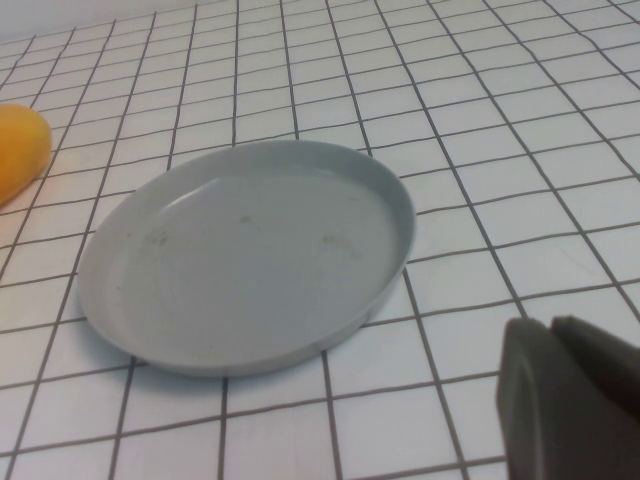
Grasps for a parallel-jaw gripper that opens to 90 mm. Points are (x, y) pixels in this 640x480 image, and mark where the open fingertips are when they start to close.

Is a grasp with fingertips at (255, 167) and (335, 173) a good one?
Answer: No

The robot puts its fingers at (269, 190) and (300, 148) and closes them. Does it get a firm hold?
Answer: Yes

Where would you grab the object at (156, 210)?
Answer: [[292, 310], [324, 392]]

